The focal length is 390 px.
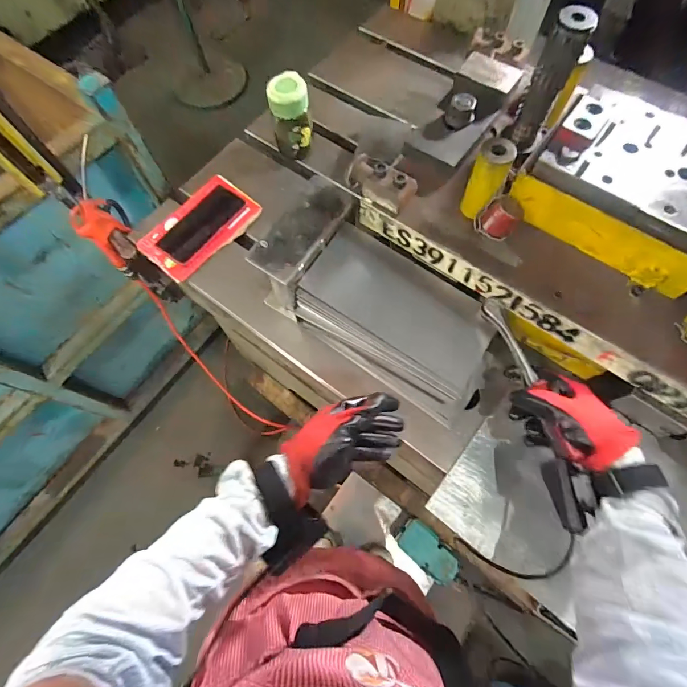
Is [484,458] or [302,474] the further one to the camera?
[484,458]

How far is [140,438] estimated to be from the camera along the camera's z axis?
5.015 feet

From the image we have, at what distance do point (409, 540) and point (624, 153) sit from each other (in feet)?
3.594

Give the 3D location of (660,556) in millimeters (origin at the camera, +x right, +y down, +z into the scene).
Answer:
(269, 181, 329)

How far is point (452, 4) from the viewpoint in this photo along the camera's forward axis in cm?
82.8

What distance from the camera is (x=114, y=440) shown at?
1.485 meters

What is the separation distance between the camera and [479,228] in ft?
1.668

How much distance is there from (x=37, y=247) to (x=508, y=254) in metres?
0.952

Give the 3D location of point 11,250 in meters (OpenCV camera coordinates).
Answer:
(-0.688, -0.192, 0.803)

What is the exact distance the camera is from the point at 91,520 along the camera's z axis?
4.808 feet

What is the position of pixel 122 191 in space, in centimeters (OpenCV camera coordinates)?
(-54.2, -37.2, 94.9)

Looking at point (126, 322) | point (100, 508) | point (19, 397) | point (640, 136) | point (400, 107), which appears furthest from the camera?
point (100, 508)

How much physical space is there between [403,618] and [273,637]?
13.8 cm

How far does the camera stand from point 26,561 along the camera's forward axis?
4.543ft

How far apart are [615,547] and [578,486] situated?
0.187ft

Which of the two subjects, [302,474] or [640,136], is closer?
[302,474]

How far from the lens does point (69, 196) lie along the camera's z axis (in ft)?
2.242

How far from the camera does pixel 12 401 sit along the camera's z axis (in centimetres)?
101.6

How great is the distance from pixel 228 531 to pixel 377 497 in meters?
1.052

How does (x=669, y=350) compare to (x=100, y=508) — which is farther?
(x=100, y=508)

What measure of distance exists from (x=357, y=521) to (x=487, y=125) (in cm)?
115.6

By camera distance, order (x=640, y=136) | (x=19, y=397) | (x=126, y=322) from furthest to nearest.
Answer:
(x=126, y=322), (x=19, y=397), (x=640, y=136)

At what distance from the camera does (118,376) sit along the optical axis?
1313mm
